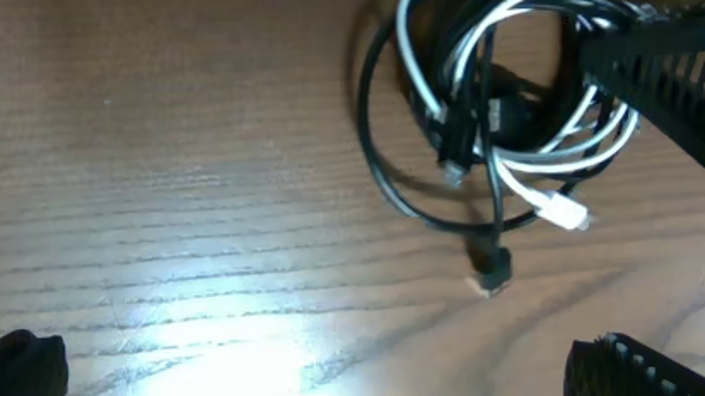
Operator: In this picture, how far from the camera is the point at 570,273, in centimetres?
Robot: 25.9 centimetres
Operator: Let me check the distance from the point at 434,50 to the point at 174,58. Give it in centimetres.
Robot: 9.7 centimetres
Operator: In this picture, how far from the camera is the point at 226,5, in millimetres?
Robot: 193 millimetres
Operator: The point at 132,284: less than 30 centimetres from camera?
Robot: Yes
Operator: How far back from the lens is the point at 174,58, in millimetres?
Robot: 191 millimetres
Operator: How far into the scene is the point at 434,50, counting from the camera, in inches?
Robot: 8.4 inches
